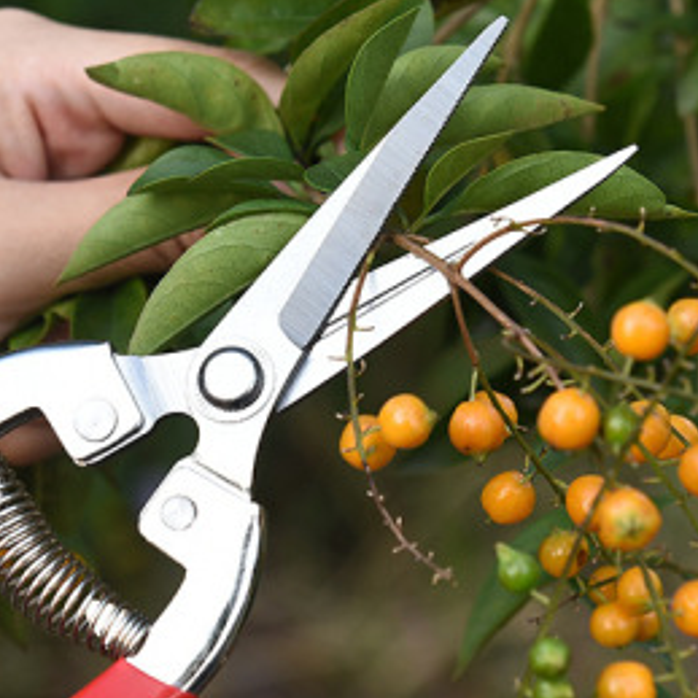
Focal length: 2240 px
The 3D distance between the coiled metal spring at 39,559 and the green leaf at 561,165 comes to 11 cm.
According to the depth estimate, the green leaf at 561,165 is 36 cm from the camera.
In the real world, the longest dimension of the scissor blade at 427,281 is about 7 cm.
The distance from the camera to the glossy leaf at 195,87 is 39 cm.
